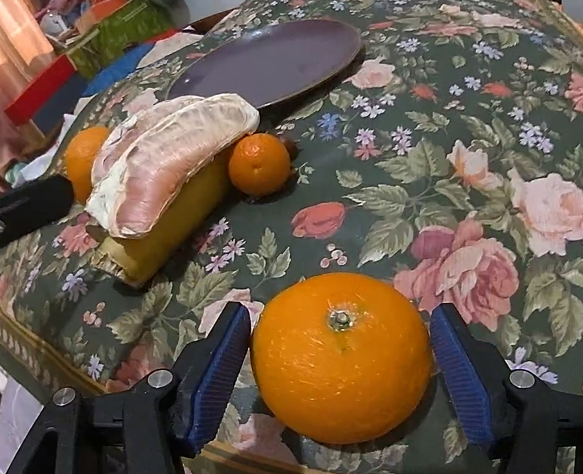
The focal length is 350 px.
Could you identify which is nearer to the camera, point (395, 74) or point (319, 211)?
point (319, 211)

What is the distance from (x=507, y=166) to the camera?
181 mm

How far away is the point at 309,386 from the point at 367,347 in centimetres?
2.1

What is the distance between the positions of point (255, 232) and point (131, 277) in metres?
0.076

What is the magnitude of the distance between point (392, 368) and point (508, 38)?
331 millimetres

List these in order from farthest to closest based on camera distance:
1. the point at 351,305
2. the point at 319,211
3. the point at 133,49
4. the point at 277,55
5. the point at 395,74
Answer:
the point at 133,49 > the point at 277,55 > the point at 395,74 > the point at 319,211 > the point at 351,305

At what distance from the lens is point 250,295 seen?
0.167m

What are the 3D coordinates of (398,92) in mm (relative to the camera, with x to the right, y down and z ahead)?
(77, -107, 234)

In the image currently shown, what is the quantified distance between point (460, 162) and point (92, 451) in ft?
0.703

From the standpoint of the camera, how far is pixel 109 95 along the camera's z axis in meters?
0.485

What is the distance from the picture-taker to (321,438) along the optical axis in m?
0.104

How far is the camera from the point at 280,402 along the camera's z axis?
10.4 cm

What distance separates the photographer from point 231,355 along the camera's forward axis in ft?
0.326

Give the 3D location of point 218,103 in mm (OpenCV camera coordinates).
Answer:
(-48, -83, 207)

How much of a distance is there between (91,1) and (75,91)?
0.723 meters

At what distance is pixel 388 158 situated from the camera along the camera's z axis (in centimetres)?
19.7

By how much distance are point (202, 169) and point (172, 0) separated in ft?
5.857

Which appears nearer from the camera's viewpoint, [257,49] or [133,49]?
[257,49]

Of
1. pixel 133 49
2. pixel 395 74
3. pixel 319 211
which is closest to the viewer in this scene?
pixel 319 211

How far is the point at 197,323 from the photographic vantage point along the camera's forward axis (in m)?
0.163

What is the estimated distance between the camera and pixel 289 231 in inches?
7.31

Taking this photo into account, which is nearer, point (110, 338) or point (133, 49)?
point (110, 338)

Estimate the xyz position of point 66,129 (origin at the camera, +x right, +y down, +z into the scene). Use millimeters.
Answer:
(-617, -276, 766)
